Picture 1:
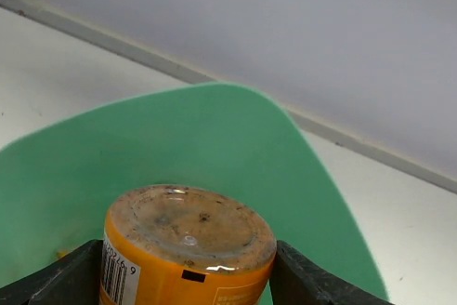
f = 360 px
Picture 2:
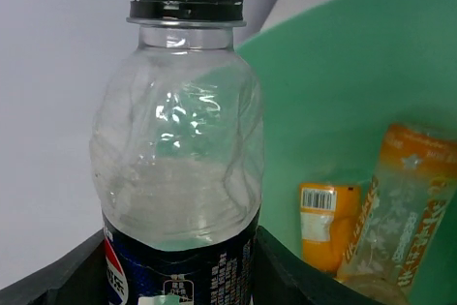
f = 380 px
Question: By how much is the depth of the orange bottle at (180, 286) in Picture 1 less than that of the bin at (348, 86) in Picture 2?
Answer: 17.8 centimetres

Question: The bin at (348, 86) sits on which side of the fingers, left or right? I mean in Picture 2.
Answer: right

